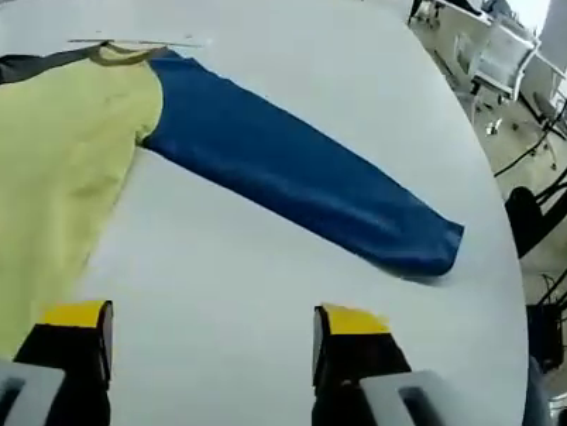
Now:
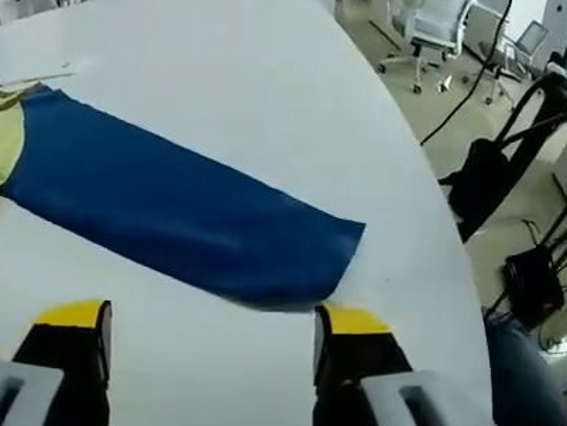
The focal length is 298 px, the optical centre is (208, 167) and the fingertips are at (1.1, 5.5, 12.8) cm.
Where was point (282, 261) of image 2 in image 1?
[413, 243]
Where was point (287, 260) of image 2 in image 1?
[415, 243]
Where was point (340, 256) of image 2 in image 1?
[449, 246]
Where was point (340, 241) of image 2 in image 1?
[448, 236]
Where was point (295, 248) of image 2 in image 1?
[420, 235]
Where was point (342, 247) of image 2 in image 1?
[450, 240]
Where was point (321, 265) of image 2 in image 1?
[438, 251]
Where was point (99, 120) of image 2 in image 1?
[241, 95]
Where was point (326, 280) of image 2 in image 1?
[441, 262]
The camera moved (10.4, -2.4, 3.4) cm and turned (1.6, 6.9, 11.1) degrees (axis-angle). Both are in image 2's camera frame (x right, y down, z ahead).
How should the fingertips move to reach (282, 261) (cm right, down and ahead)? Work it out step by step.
Match in image 1: (413, 243)
Lens distortion: too large to triangulate
Depth by eye ≈ 17.8 cm
Right of the camera ≈ 4.7 cm
Down from the camera ≈ 6.0 cm
From the fingertips = (right, down, depth) - fingertips = (4.7, 6.0, 17.8) - (1.1, 5.5, 12.8) = (3.6, 0.5, 5.0) cm
Would closing now pinch that exact spot? no
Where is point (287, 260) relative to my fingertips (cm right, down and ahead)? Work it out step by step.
Match in image 1: (415, 243)
Lens distortion: too large to triangulate
Depth by eye ≈ 17.8 cm
Right of the camera ≈ 5.0 cm
Down from the camera ≈ 5.9 cm
From the fingertips = (right, down, depth) - fingertips = (5.0, 5.9, 17.8) - (1.1, 5.5, 12.8) = (3.9, 0.4, 5.0) cm
Would closing now pinch that exact spot? no
